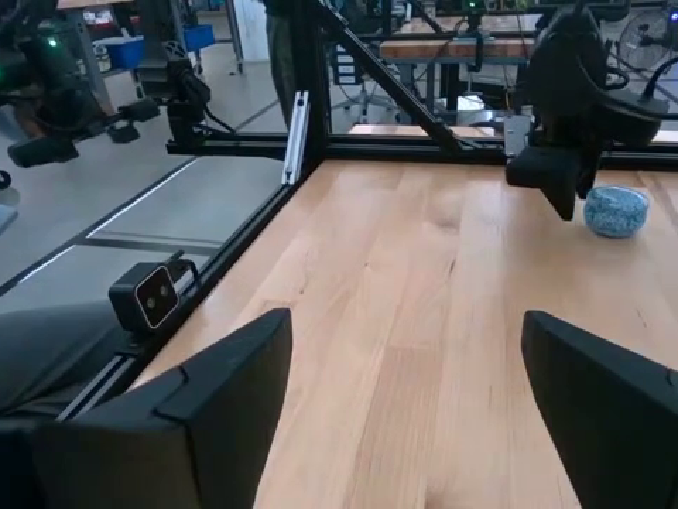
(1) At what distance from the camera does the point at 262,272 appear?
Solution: approximately 48.2 cm
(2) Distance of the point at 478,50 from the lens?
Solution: approximately 174.5 cm
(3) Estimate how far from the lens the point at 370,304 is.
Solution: approximately 41.8 cm
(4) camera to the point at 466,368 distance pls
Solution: approximately 34.1 cm
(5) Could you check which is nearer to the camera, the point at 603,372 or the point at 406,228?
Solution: the point at 603,372
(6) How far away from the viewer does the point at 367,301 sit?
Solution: approximately 42.3 cm
